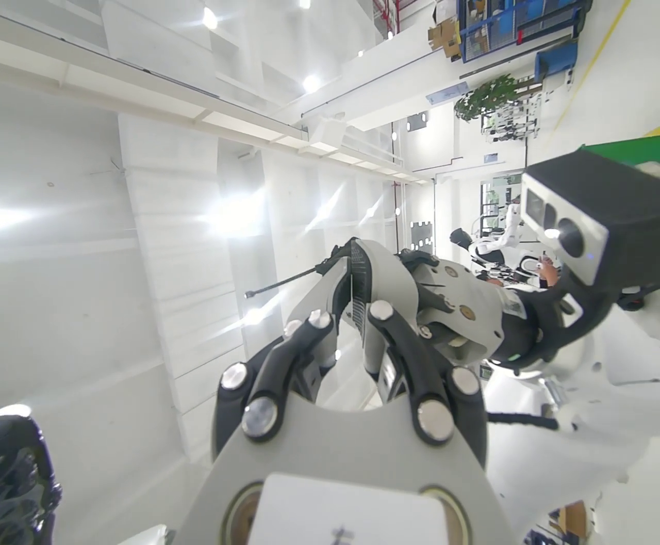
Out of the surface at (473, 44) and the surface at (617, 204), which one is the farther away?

The surface at (473, 44).

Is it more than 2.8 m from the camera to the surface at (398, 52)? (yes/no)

Yes.

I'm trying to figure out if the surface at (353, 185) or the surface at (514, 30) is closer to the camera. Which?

The surface at (514, 30).

